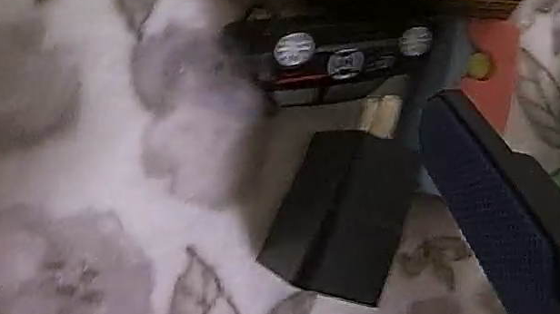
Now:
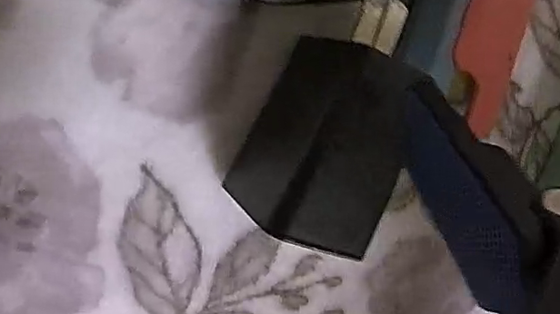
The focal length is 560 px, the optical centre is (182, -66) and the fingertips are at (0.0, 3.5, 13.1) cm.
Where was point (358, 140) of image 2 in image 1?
[366, 204]
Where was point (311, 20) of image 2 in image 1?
[321, 118]
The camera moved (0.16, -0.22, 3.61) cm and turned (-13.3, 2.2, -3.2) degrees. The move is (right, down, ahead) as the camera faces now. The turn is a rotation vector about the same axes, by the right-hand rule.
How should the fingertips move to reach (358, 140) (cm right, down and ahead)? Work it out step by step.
Same point in image 1: (366, 204)
Lens distortion: too large to triangulate
Estimated depth ~ 11.9 cm
Right of the camera ~ 4.1 cm
Down from the camera ~ 4.8 cm
From the fingertips = (right, down, depth) - fingertips = (4.1, 4.8, 11.9) - (0.0, 3.5, 13.1) = (4.1, 1.3, -1.2) cm
Between the fingers? maybe
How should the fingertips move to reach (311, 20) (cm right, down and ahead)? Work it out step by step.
Same point in image 1: (321, 118)
Lens distortion: too large to triangulate
Estimated depth ~ 15.9 cm
Right of the camera = (x - centre x) * depth / focal length = (311 - 182) * 15.9 / 560 = 3.7 cm
Down from the camera = (y - centre y) * depth / focal length = (20 - (-66)) * 15.9 / 560 = 2.4 cm
From the fingertips = (right, down, depth) - fingertips = (3.7, 2.4, 15.9) - (0.0, 3.5, 13.1) = (3.7, -1.1, 2.8) cm
Between the fingers? no
